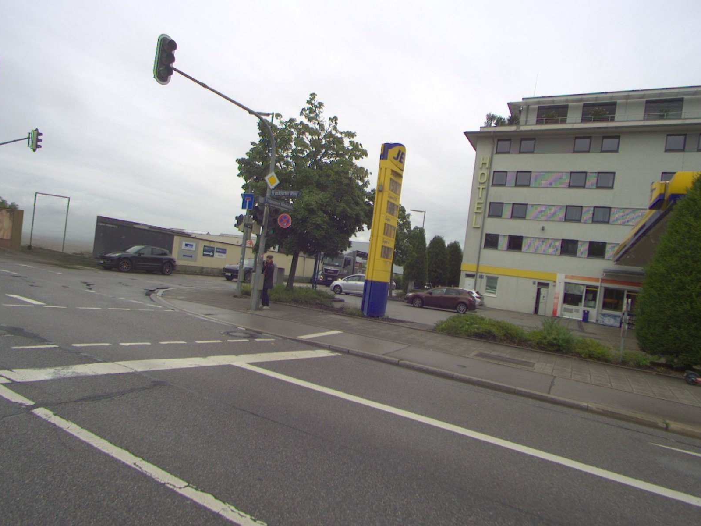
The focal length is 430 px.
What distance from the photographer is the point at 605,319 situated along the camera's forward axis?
111 feet

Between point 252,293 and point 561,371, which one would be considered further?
point 252,293

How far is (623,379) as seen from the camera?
9.44 m

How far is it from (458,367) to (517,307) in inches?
1232

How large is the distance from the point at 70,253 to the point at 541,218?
34740mm

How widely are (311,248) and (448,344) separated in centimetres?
741

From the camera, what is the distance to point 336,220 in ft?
55.8

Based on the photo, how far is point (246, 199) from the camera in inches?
654

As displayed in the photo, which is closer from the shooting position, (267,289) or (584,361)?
(584,361)

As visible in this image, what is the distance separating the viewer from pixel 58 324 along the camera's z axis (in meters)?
7.48

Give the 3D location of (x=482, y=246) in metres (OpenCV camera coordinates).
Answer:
(11.74, -1.44, 39.02)

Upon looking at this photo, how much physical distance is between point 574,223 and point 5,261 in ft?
126

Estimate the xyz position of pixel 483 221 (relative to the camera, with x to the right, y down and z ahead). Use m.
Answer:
(11.82, -3.57, 39.19)

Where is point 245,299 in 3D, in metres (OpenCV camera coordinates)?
(-3.96, 1.30, 16.13)

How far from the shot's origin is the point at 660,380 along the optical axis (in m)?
9.92

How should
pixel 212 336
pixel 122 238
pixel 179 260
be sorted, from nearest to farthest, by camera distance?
pixel 212 336 → pixel 122 238 → pixel 179 260

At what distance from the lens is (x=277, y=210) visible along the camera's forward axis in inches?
645

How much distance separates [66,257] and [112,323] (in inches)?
780

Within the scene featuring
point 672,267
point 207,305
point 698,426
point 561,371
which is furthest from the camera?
point 207,305

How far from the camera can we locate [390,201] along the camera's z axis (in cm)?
1516

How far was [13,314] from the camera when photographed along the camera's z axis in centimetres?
775

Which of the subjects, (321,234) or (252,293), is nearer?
(321,234)

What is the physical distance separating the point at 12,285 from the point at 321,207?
987 centimetres
